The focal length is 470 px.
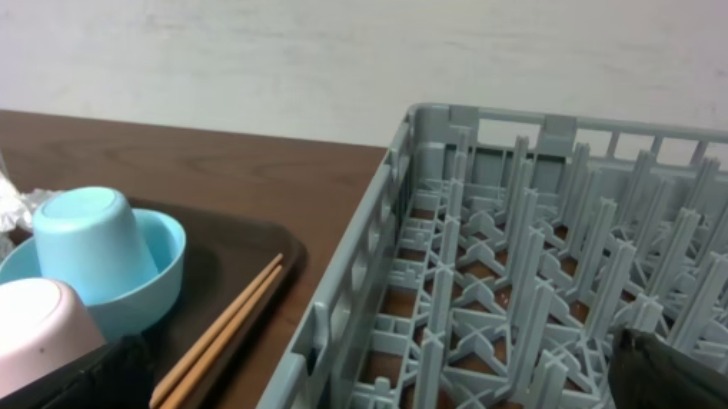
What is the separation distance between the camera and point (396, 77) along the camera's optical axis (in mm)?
567

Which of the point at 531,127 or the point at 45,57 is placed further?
the point at 45,57

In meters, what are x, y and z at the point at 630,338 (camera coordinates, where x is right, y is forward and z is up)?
(0.052, 0.090, -0.026)

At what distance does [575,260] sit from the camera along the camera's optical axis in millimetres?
402

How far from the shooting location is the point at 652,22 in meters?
0.48

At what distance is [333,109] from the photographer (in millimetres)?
603

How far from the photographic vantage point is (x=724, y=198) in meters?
0.39

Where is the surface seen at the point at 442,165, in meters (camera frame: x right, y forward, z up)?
(0.080, 0.470, 0.040)

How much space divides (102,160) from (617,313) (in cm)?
57.2

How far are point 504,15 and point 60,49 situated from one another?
595 mm

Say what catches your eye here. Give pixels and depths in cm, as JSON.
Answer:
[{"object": "chopsticks", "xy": [210, 355], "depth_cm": 29.2}]

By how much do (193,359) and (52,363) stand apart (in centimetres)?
9.0

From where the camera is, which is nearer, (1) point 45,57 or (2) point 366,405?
(2) point 366,405

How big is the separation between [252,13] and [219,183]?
0.714 feet

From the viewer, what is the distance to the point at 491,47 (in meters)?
0.53

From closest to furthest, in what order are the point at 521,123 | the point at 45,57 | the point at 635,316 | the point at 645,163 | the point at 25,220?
1. the point at 635,316
2. the point at 25,220
3. the point at 645,163
4. the point at 521,123
5. the point at 45,57

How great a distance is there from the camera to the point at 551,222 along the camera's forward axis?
452 mm

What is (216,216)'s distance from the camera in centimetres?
44.9
